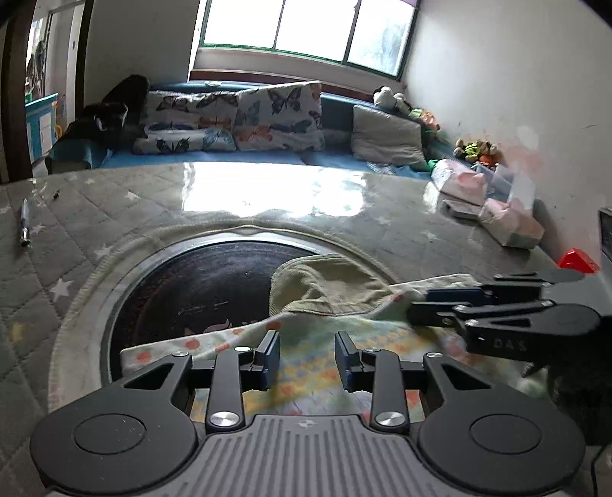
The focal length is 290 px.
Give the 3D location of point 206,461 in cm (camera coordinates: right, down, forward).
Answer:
(-2.0, 3.7, 4.3)

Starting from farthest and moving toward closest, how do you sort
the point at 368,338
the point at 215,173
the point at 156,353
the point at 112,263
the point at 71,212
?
the point at 215,173, the point at 71,212, the point at 112,263, the point at 368,338, the point at 156,353

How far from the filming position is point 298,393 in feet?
0.494

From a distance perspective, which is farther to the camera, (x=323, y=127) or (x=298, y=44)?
(x=298, y=44)

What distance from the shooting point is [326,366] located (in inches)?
6.69

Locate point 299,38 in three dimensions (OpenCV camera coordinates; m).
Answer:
(-0.083, -2.173, 2.027)

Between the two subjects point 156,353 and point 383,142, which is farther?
point 383,142

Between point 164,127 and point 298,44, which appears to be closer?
point 164,127

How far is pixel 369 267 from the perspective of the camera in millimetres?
291

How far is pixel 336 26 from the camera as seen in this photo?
2001 millimetres

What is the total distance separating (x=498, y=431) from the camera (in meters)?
0.046

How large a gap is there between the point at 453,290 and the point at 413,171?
71.15 inches

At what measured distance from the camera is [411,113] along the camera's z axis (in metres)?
2.059

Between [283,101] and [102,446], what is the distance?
1.889m

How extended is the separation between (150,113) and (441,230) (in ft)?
5.596

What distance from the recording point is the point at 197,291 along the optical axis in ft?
0.721

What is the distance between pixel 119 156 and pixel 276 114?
982 millimetres

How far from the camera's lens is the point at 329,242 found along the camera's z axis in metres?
0.308

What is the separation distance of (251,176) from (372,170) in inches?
55.74

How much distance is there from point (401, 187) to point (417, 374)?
490 mm

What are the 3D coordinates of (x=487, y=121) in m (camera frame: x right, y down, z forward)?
(1.394, -1.147, 1.665)

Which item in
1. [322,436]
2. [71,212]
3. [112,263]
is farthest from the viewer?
[71,212]

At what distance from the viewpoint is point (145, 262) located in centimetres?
23.1
